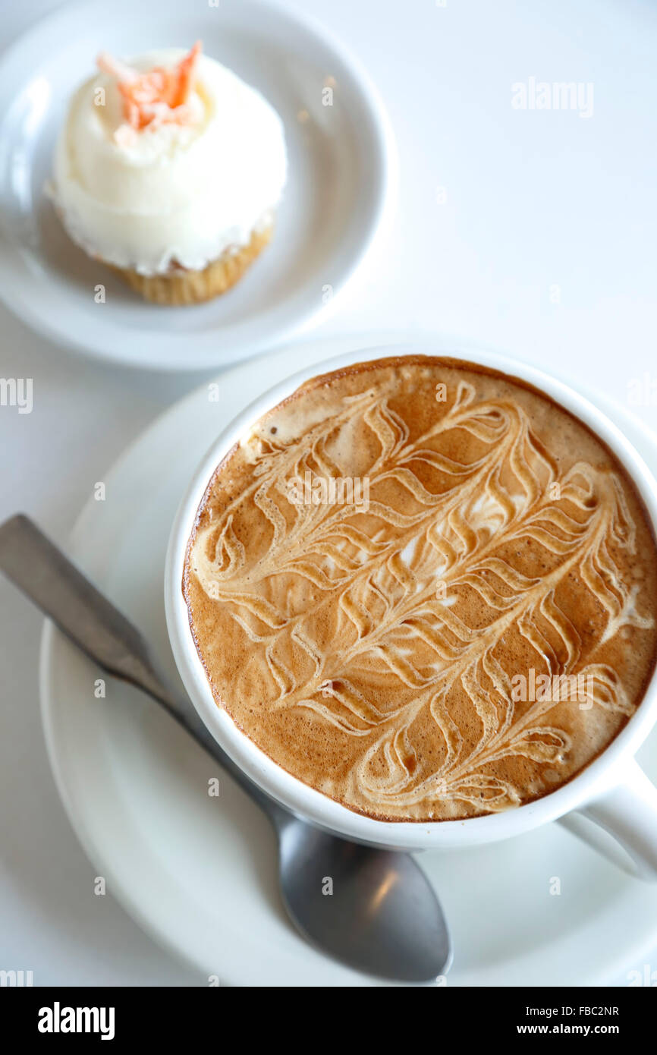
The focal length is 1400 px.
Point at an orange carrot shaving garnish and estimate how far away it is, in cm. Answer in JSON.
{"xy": [153, 91], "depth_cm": 40.0}
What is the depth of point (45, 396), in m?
0.43
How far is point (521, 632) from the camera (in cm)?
35.3
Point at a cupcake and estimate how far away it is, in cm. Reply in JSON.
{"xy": [170, 174], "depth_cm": 40.6}
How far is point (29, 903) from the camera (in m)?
0.40
